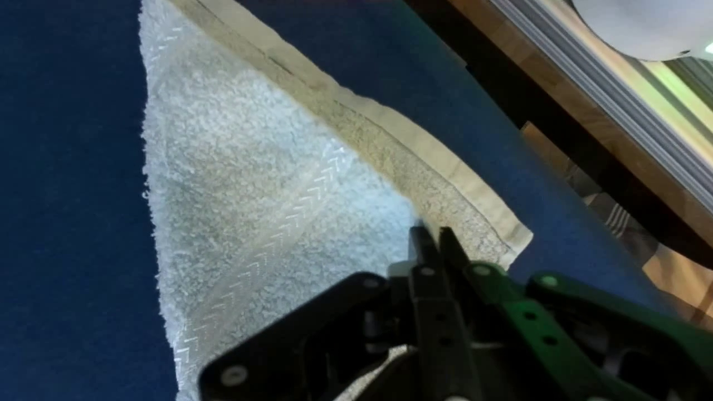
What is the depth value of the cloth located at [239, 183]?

about 0.193 m

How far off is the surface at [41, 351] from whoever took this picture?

about 0.171 m

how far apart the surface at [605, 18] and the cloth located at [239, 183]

about 0.298 m

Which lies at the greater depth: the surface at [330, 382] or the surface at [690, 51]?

the surface at [690, 51]

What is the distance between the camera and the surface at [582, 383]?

about 0.074 m

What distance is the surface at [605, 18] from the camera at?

about 0.308 m

